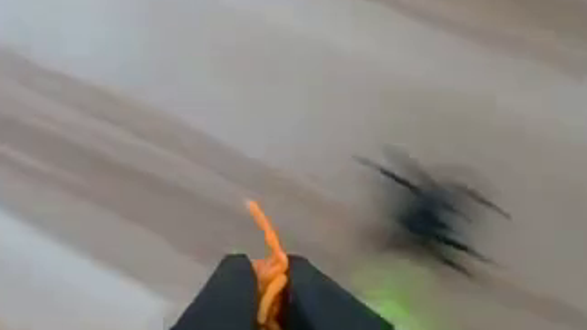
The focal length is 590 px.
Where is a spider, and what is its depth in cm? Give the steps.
Pixel: (433, 205)
Endpoints: (404, 249), (438, 180)
Span in the image = √((438 − 404)² + (249 − 180)²) = 77 px
Actual span ≈ 1.9 cm
Distance = focal length × actual span ÷ span in the image = 590 × 1.9 ÷ 77 = 14.6 cm
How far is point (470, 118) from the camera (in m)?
0.14
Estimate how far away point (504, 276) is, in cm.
14.3
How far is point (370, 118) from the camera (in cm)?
14.9
